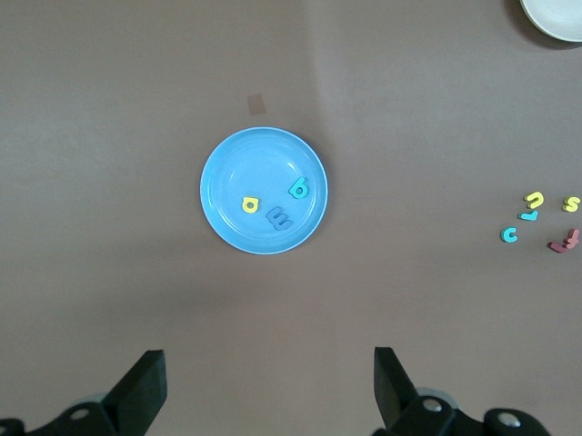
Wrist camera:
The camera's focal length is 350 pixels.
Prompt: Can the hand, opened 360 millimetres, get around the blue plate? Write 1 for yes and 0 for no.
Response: 1

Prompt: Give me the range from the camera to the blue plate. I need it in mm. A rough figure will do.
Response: About 563 millimetres from the camera.

